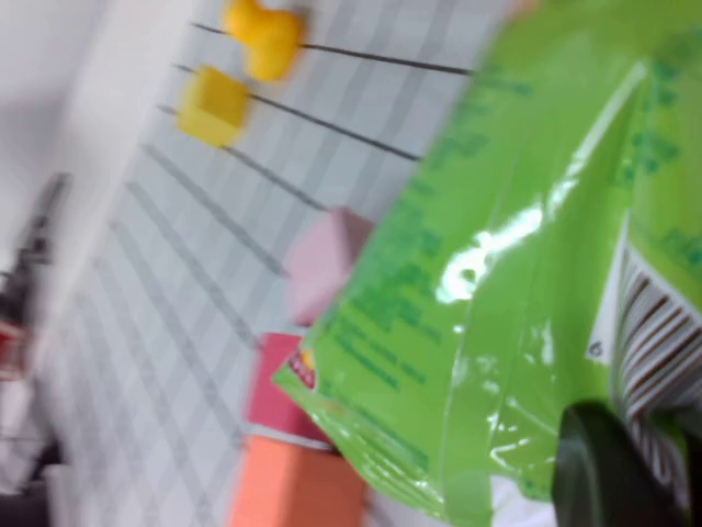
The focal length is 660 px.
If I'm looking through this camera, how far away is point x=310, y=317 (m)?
0.242m.

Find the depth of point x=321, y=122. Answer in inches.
13.1in.

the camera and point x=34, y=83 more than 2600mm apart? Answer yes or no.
No.

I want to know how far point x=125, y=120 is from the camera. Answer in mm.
733mm.

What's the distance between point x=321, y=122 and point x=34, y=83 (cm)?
103.6cm.

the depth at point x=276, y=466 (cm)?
21.7cm.

